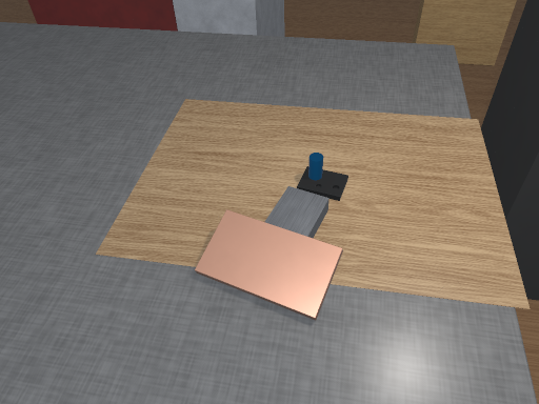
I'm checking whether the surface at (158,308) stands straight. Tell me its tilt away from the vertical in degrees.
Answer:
90°.
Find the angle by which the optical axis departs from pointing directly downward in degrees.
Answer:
46°.
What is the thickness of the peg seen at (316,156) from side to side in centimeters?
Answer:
2.2 centimeters.
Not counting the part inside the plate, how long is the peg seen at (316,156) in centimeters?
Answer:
3.8 centimeters.
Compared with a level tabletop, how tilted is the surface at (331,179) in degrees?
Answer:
0°.
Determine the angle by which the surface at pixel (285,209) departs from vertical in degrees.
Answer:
90°.
